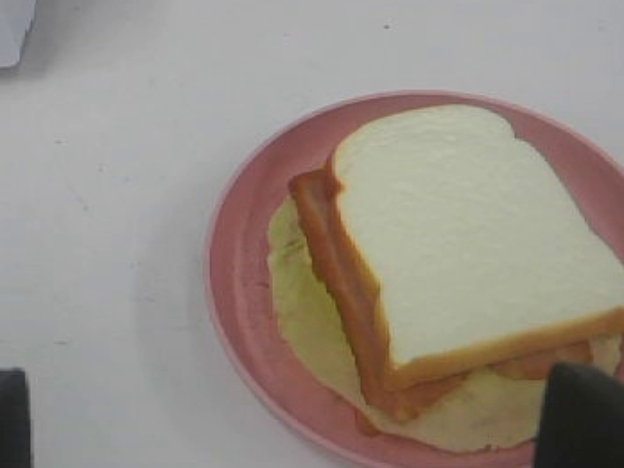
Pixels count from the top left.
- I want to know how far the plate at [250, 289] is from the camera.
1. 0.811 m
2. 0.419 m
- 2
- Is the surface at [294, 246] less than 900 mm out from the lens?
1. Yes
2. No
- 1
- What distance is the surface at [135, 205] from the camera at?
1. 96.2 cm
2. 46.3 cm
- 2
